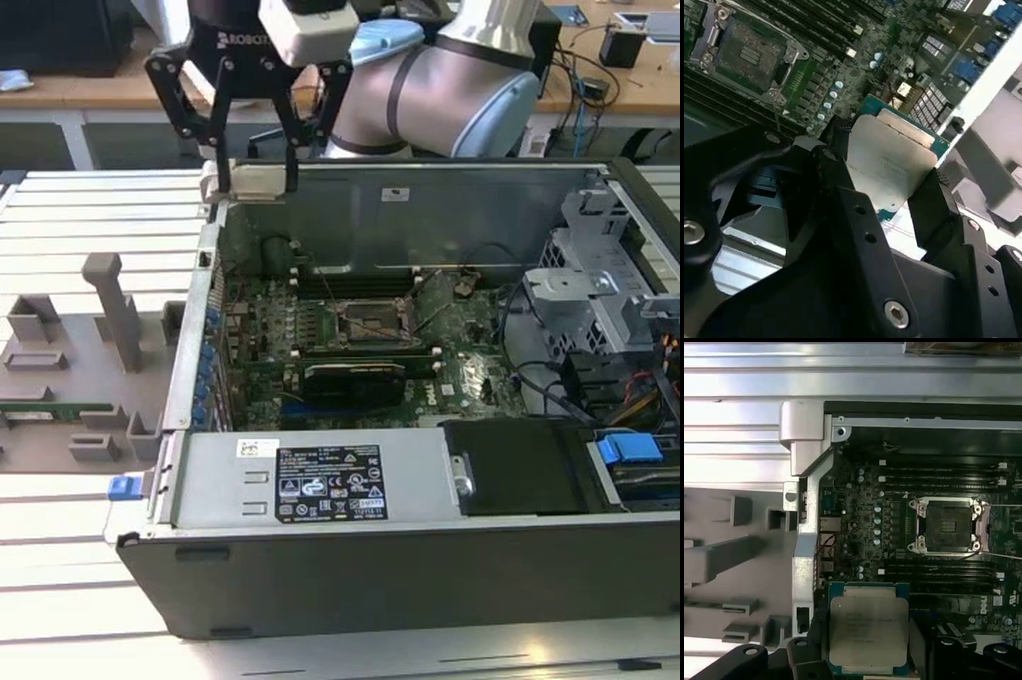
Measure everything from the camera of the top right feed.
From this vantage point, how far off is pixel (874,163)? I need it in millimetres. 148 mm
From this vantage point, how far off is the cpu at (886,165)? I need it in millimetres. 149 mm
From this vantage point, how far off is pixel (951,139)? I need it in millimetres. 211 mm
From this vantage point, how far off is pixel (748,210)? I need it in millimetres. 105 mm
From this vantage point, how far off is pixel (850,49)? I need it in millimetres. 307 mm
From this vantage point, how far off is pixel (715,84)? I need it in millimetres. 341 mm
